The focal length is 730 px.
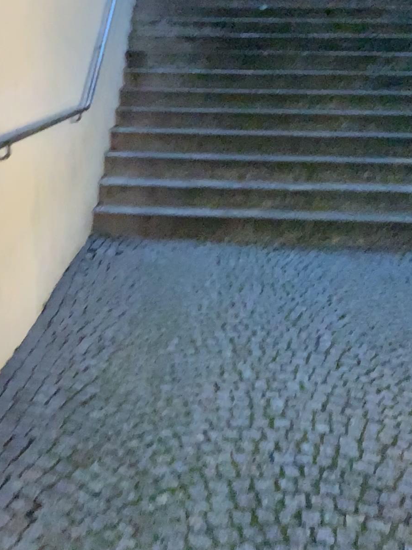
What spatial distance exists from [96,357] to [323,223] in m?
2.38

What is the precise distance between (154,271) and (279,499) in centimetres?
207

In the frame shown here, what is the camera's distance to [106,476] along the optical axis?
209 cm

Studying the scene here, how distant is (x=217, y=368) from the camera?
9.29ft

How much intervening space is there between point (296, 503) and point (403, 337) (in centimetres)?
137

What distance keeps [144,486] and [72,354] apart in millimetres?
918

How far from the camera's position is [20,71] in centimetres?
270

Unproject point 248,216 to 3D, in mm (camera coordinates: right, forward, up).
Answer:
(275, 4801, 383)

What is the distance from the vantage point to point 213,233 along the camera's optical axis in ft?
15.2

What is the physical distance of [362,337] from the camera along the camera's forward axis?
10.5 feet

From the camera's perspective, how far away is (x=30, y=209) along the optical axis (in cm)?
298

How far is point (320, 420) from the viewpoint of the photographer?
2479mm

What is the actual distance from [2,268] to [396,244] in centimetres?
271

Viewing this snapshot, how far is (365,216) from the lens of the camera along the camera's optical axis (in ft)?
15.9

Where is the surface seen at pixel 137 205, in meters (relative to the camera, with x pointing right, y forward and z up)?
(-0.45, 4.83, 0.46)

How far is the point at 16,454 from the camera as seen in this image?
7.07 feet

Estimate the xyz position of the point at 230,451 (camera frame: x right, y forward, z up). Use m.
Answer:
(0.08, 2.27, -0.54)
